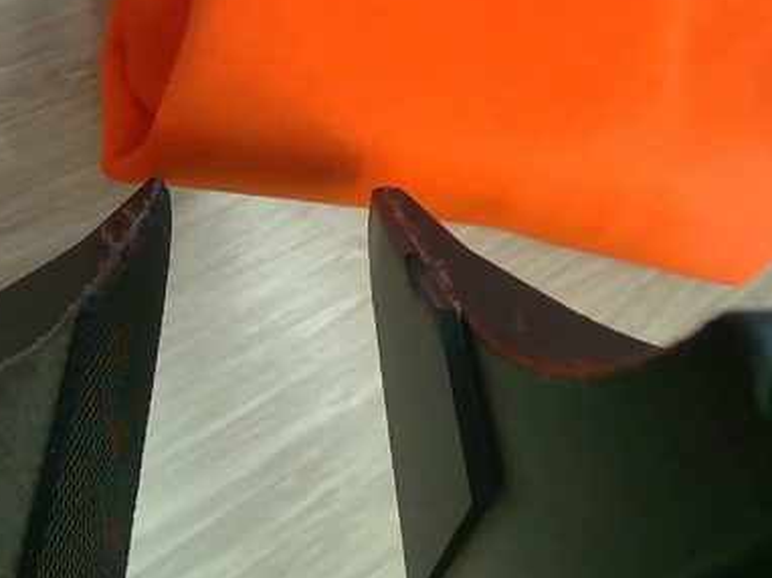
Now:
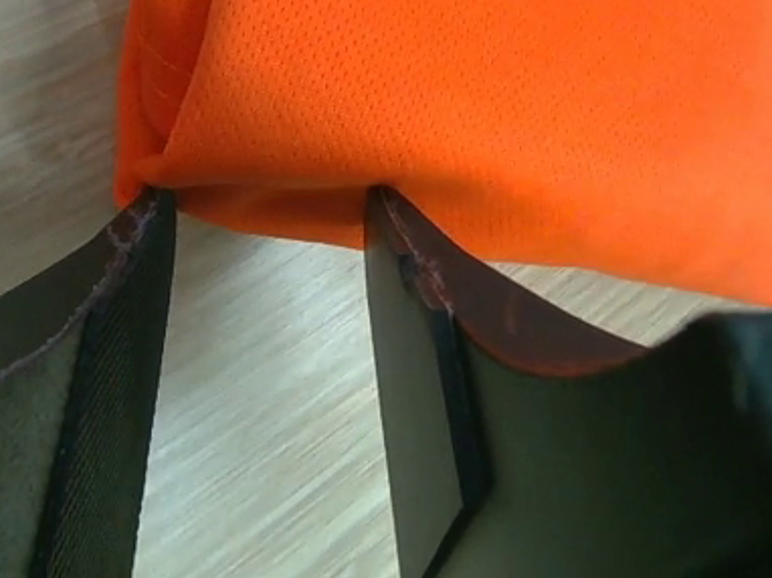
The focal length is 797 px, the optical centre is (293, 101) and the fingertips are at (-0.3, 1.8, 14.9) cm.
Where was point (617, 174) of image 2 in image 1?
[540, 149]
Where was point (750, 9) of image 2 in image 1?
[663, 7]
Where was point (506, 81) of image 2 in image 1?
[442, 66]
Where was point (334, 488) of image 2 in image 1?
[282, 401]
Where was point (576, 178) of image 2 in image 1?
[505, 152]
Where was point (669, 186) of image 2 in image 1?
[587, 161]
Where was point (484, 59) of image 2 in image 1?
[423, 47]
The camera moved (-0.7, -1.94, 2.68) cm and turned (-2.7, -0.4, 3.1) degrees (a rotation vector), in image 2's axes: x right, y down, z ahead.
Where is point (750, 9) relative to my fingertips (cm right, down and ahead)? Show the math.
Same point in image 1: (663, 7)
Lens distortion: small
Corrected for the turn = (663, 7) rotated by (2.7, 0.4, -3.1) degrees = (666, -52)
Shift in x = 666 - 750 = -84 px
Pixels from centre = 666 - 293 = 373 px
Depth = (focal length * move right - pixels from centre * move ahead) / shift = (797 * (-0.7) - 373 * 2.68) / (-84) = (-557.9 - 999.64) / (-84) = -1557.54 / (-84) = 18.5 cm
Right of the camera = (x - centre x) * depth / focal length = (750 - 293) * 18.5 / 797 = 10.6 cm
Down from the camera = (y - centre y) * depth / focal length = (9 - 101) * 18.5 / 797 = -2.1 cm
Offset = (right, down, depth) - fingertips = (10.6, -2.1, 18.5) - (-0.3, 1.8, 14.9) = (10.9, -3.9, 3.6) cm
Is that point where the fingertips would close? no
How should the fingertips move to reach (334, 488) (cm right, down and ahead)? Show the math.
Same point in image 1: (282, 401)
Lens distortion: small
Corrected for the turn = (282, 401) rotated by (2.7, 0.4, -3.1) degrees = (303, 359)
Shift in y = 359 - 488 = -129 px
Pixels from centre = 359 - 101 = 258 px
Depth = (focal length * move down - pixels from centre * move ahead) / shift = (797 * (-1.94) - 258 * 2.68) / (-129) = (-1546.18 - 691.44) / (-129) = -2237.62 / (-129) = 17.3 cm
Right of the camera = (x - centre x) * depth / focal length = (334 - 293) * 17.3 / 797 = 0.9 cm
Down from the camera = (y - centre y) * depth / focal length = (488 - 101) * 17.3 / 797 = 8.4 cm
Offset = (right, down, depth) - fingertips = (0.9, 8.4, 17.3) - (-0.3, 1.8, 14.9) = (1.2, 6.6, 2.4) cm
Is that point where the fingertips would close? no
